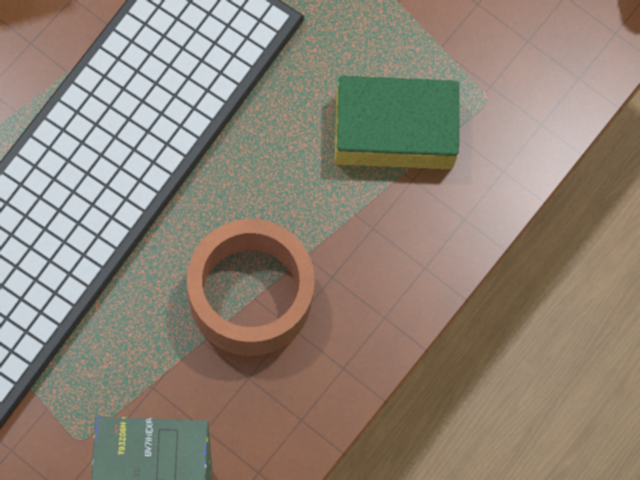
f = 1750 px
1. What's the camera depth reading for the keyboard @ (116,160)?
142 centimetres
2. What depth does the camera see the spot at pixel (187,285) at?
136 centimetres
3. Would you say the sponge @ (397,122) lies more than 300 centimetres from where the camera is? Write 1 for yes and 0 for no.
0
4. Distance, the spot at pixel (129,142) to the sponge @ (397,122)?
22 centimetres
5. Looking at this photo, what's the depth of the spot at pixel (170,36)?
145 centimetres
6. Please tell me the depth of the spot at pixel (129,142) as seen from the camera.
142 centimetres
